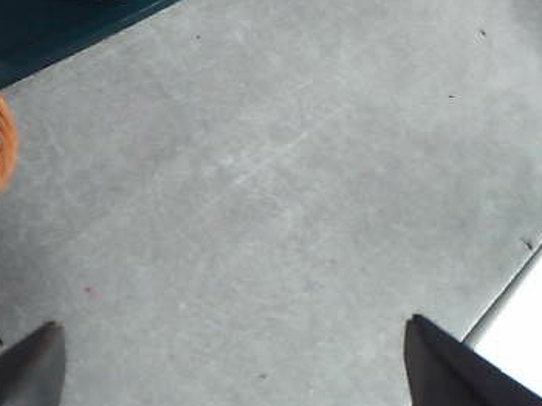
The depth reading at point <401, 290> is 0.398 metres.
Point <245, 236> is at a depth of 0.365 metres.
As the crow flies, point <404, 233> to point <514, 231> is 0.086 metres.
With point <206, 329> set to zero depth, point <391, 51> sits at 0.129 metres.
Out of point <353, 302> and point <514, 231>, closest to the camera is point <353, 302>.
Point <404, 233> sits 0.413 metres from the camera.
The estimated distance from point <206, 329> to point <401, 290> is 0.120 metres.
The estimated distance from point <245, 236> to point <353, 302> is 0.069 metres.
